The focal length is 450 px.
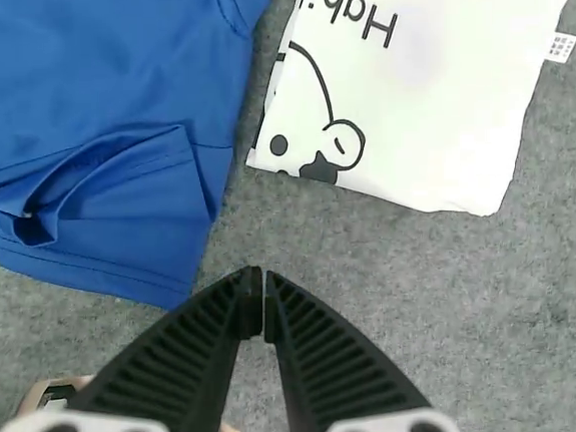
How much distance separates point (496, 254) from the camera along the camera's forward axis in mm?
292

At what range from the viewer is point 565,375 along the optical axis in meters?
0.315

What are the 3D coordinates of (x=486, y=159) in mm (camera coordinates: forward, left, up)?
(254, -112, 32)

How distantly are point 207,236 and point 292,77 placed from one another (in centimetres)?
10.0

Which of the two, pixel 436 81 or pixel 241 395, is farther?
pixel 241 395

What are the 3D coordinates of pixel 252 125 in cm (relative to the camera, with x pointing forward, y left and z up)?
(25.5, 2.0, 5.1)

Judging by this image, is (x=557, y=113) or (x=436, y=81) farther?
(x=557, y=113)

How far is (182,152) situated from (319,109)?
7.7cm

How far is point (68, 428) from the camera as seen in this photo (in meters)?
0.072

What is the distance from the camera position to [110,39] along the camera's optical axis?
0.742 feet

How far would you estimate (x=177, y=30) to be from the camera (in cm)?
22.1

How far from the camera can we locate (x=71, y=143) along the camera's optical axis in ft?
0.762

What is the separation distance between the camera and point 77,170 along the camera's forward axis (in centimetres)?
23.2

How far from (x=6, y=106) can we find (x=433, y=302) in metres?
0.267

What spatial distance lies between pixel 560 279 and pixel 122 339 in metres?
0.281

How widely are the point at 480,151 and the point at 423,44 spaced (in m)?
0.068

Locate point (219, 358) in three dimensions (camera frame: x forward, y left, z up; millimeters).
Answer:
(102, 15, -32)

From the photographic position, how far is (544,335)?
12.09 inches

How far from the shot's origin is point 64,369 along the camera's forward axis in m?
0.260

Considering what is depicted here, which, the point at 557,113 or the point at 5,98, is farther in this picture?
the point at 557,113

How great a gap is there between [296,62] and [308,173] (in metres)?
0.059
